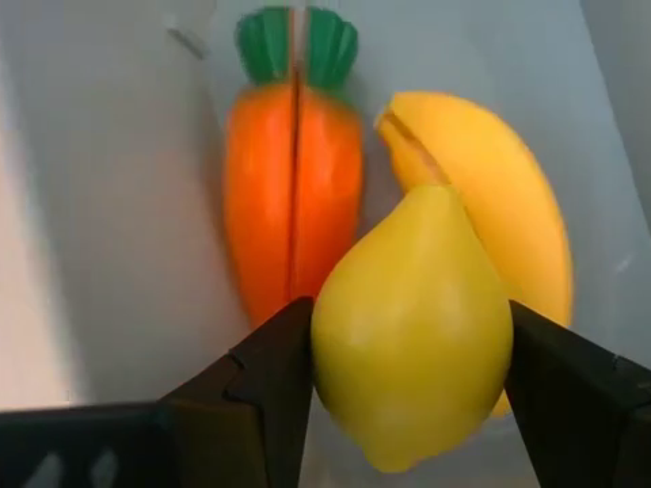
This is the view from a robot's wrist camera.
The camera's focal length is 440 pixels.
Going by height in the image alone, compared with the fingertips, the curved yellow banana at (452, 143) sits higher.
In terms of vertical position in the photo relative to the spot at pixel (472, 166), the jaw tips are further down.
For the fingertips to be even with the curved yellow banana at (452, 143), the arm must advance 1.4 cm.
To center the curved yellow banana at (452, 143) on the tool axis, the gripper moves 0.8 cm right and 4.3 cm up.
